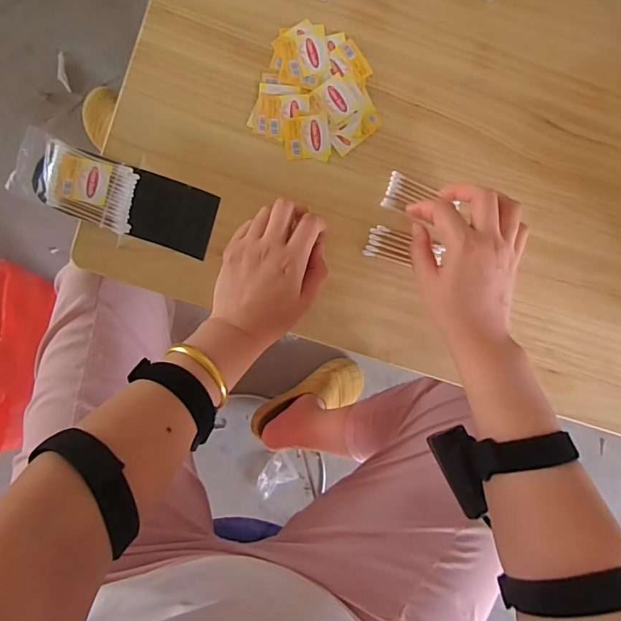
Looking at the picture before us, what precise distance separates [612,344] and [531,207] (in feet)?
0.525

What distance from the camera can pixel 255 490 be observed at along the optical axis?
3.175 ft

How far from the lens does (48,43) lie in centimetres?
80.5

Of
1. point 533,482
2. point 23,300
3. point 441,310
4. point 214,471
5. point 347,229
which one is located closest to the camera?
point 533,482

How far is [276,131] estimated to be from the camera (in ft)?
1.389

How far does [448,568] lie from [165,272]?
38.7 centimetres

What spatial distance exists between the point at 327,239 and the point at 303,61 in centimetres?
17.0

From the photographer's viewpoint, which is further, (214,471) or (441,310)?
(214,471)

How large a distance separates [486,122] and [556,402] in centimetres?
28.5

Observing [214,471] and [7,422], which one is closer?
[7,422]

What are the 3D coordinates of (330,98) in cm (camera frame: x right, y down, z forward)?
(1.8, -20.2, 42.3)

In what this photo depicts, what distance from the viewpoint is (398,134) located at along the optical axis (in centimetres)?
44.2

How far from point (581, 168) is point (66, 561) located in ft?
1.717

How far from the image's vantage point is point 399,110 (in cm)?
43.8

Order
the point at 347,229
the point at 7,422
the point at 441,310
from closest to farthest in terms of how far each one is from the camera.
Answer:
the point at 441,310
the point at 347,229
the point at 7,422

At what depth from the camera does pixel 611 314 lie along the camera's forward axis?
48.2 centimetres

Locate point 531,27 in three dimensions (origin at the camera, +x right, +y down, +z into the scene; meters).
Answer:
(0.210, -0.272, 0.437)

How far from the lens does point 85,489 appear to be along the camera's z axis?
0.883 feet

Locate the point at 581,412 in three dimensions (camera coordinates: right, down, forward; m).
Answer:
(0.267, 0.099, 0.492)

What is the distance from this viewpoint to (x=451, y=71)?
1.438ft

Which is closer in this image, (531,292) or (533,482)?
(533,482)

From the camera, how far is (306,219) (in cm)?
39.2

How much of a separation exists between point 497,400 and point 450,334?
0.060 metres
